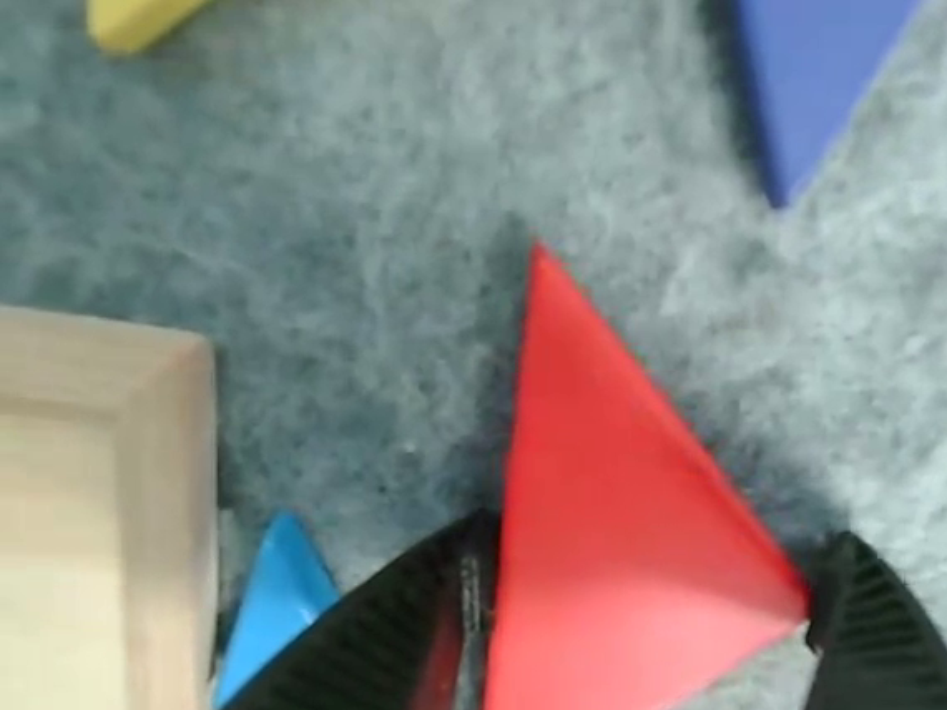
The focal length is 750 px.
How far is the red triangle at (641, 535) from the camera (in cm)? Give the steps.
Actual size ≈ 4.0 cm
Edge pixels: (503, 522), (780, 549)
Size in the image = sqrt((780 - 503)^2 + (549 - 522)^2) = 278 px
Depth = focal length * actual size / size in the image = 750 * 4.0 / 278 = 10.8 cm
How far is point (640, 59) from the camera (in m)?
0.093
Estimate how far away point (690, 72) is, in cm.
9.4
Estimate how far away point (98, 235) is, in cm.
10.1
